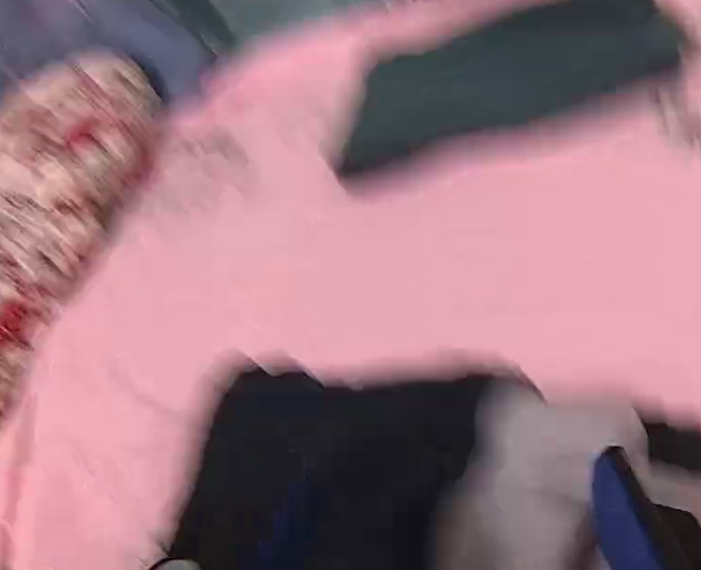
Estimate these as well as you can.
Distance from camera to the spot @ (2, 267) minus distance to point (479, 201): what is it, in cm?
The spot @ (2, 267) is 28.3 cm farther back.

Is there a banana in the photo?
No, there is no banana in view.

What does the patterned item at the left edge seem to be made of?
It seems to be made of fabric, though the blur makes it hard to be certain.

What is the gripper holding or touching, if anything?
The photo is too blurry to tell whether the gripper is holding or touching anything.

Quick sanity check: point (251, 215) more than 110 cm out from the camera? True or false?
false

